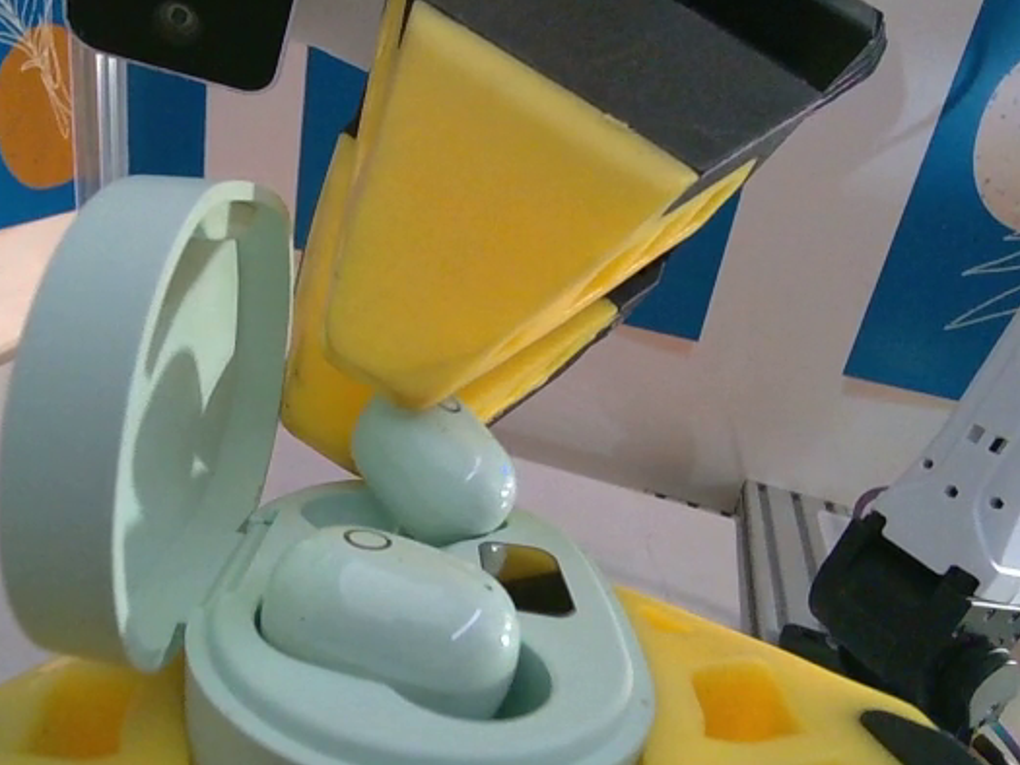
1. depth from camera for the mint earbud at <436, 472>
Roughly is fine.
Approximately 3 inches.
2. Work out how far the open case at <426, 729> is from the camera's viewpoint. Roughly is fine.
Somewhere near 2 inches.
